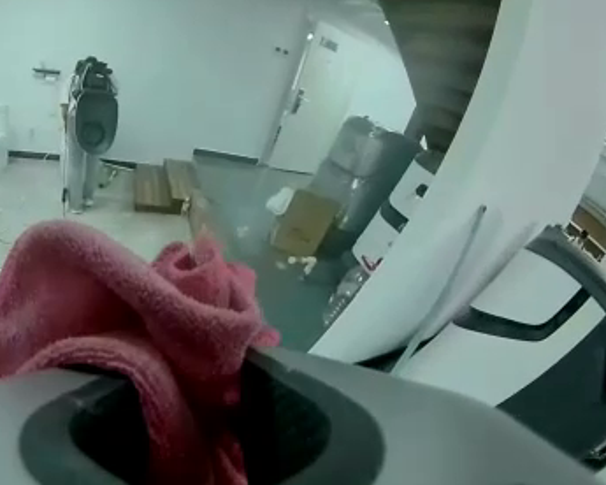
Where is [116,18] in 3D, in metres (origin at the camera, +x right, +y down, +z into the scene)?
(-1.666, -2.298, 1.645)

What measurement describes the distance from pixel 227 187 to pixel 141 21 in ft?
6.70

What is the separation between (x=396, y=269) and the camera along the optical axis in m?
0.99

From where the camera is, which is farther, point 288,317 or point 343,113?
point 343,113

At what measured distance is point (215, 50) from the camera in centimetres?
241.5

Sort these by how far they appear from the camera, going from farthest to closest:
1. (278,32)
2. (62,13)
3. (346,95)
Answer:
(346,95) > (278,32) > (62,13)

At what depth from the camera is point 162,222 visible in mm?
2206

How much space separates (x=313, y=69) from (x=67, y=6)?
3.01 meters

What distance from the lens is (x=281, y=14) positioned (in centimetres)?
254.4

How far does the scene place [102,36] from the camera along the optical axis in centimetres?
166.7

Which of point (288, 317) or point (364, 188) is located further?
point (364, 188)

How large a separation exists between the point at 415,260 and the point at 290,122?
10.132 feet

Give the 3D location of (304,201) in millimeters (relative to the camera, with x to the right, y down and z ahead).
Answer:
(18, -290, 1916)

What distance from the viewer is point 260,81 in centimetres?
293.2

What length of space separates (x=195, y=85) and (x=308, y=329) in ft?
9.09

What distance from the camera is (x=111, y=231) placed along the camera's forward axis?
182.6cm

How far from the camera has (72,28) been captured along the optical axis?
1437 mm

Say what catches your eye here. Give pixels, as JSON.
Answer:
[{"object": "cloth", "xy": [143, 322]}]
